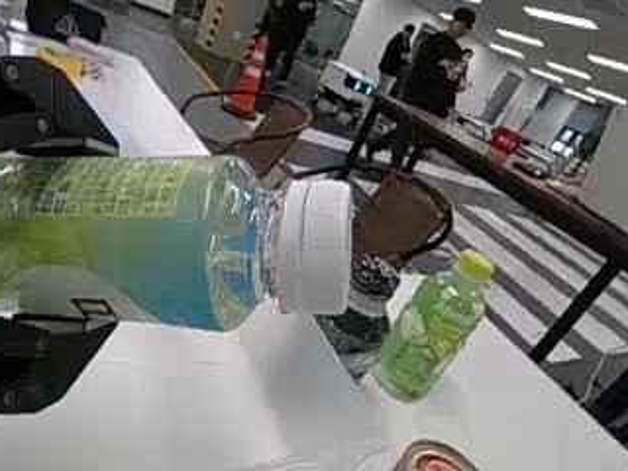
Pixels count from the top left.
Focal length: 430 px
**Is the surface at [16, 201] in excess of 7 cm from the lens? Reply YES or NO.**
YES

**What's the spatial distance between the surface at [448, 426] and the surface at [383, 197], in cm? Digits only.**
119.4

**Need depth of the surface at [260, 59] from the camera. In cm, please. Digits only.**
399.8

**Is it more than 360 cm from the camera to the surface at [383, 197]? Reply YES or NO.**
NO

